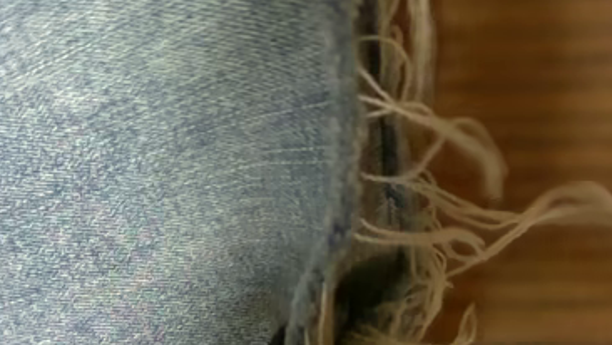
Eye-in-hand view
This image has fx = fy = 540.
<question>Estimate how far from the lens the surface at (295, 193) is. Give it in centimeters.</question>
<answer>I'd estimate 9.1 cm.</answer>
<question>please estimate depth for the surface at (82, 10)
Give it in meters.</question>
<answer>The camera is 0.089 m from the surface at (82, 10).</answer>
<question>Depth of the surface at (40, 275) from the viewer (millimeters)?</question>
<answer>Roughly 102 mm from the viewpoint.</answer>
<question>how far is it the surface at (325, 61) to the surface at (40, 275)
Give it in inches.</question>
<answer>It comes to 2.6 in.</answer>
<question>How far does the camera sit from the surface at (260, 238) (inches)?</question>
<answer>Approximately 3.7 in.</answer>
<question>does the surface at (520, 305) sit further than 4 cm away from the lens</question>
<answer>yep</answer>
